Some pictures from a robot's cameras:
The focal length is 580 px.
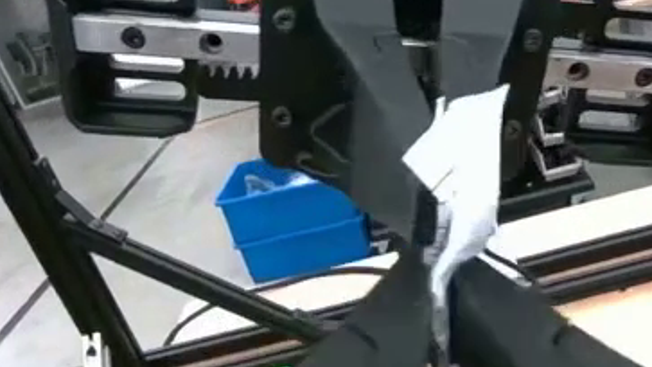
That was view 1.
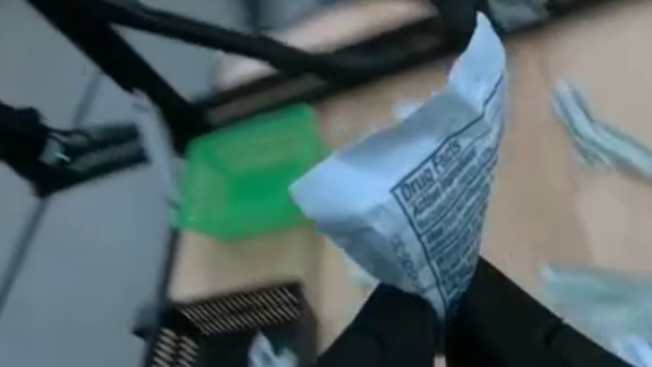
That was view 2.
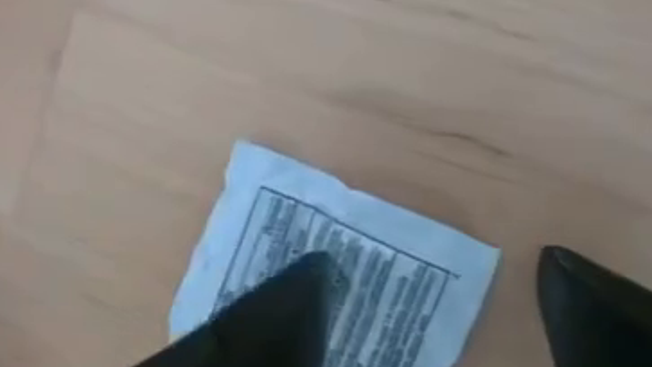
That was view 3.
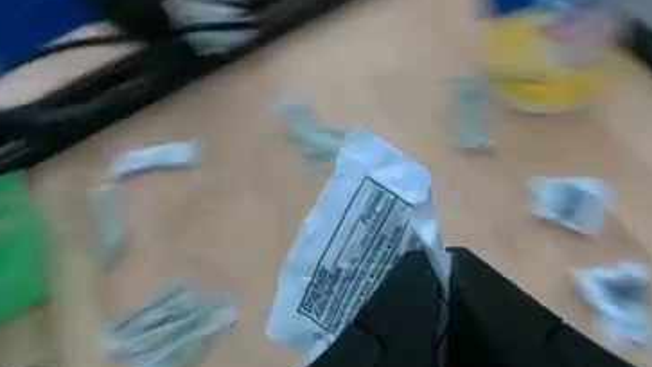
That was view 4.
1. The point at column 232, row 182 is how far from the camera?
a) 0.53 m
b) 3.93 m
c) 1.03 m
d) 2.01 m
a
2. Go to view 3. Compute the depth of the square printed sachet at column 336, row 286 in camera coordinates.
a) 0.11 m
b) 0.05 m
a
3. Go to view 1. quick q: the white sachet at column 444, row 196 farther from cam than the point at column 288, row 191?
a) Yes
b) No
b
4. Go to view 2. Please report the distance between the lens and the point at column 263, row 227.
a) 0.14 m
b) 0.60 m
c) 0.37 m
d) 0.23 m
b
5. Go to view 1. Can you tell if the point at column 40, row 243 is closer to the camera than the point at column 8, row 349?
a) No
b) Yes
b
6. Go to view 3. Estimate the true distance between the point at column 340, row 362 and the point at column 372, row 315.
0.01 m
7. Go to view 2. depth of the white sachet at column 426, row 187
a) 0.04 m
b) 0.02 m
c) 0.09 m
c
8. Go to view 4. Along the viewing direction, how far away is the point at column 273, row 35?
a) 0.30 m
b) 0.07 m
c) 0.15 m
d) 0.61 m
d
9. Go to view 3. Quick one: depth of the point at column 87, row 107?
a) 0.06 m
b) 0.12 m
b
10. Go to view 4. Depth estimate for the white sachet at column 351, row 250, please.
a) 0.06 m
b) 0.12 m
b
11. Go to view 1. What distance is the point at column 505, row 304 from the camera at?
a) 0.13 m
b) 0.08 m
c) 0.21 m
b
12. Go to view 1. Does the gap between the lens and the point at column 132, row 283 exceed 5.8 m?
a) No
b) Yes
a
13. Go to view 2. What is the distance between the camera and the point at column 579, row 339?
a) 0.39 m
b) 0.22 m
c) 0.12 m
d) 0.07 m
d
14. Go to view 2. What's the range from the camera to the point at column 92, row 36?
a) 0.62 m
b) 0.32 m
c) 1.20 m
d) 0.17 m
a
